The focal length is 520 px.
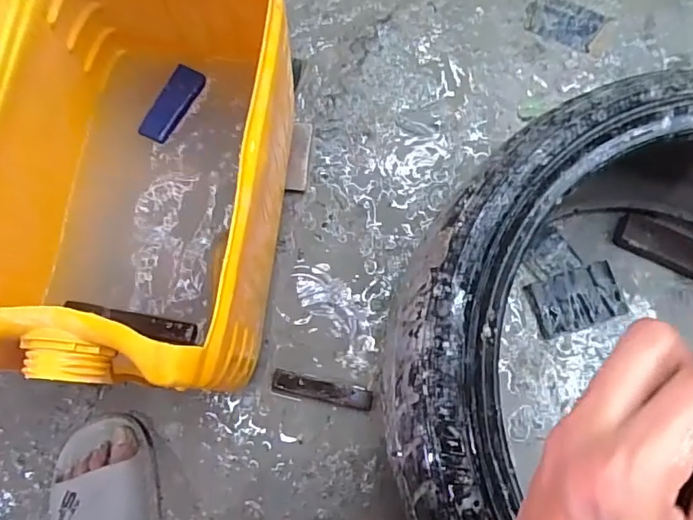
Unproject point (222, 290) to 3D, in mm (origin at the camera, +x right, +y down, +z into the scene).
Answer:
(-98, 24, 407)

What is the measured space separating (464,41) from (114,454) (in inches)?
27.38

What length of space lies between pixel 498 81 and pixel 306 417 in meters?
0.521

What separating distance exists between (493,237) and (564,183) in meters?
0.086

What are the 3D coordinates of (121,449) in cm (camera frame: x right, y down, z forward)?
(-24.7, 20.9, 57.0)

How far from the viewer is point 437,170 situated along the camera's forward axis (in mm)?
692

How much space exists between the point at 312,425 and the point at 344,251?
21.4cm

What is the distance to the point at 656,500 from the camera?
165 millimetres

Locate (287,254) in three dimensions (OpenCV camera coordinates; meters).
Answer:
(-0.074, -0.006, 0.654)

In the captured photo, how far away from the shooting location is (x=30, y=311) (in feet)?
1.240

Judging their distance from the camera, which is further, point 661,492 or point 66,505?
point 66,505

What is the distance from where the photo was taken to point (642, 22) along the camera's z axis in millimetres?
760

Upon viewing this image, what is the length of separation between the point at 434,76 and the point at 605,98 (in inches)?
12.02

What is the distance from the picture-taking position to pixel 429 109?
714 millimetres

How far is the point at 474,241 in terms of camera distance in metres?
0.423

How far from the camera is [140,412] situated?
592 millimetres

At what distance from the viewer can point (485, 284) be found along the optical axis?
41.3 centimetres

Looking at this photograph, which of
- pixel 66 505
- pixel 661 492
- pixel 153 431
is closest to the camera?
pixel 661 492

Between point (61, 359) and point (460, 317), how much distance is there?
0.974ft

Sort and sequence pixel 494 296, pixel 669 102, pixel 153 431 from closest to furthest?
pixel 494 296
pixel 669 102
pixel 153 431

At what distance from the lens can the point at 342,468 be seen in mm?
595

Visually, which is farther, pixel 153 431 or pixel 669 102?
pixel 153 431

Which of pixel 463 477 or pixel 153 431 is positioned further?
pixel 153 431
